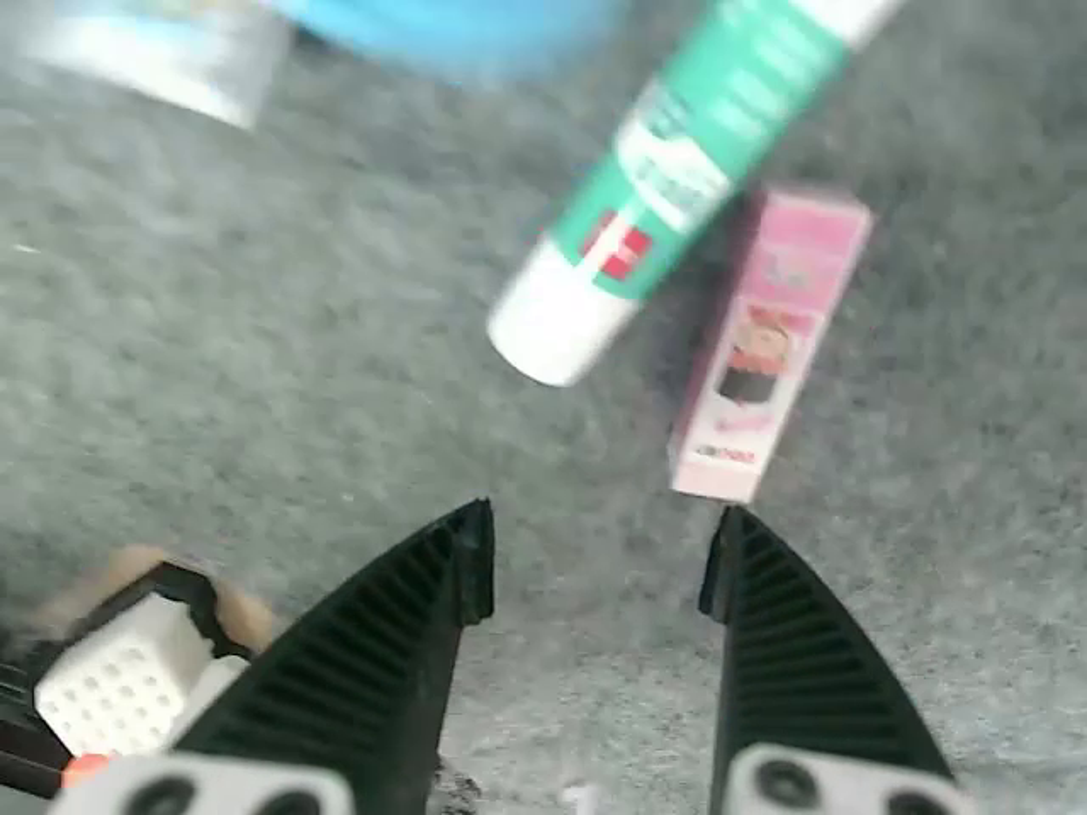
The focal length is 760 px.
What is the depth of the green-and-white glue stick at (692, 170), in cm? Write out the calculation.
True size ≈ 2.1 cm
Endpoints: (626, 115), (729, 202)
Size in the image = √((729 - 626)² + (202 - 115)²) = 135 px
Depth = focal length · true size / size in the image = 760 · 2.1 / 135 = 11.8 cm
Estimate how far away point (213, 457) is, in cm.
18.0
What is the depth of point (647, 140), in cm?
11.5
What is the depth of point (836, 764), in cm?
7.6
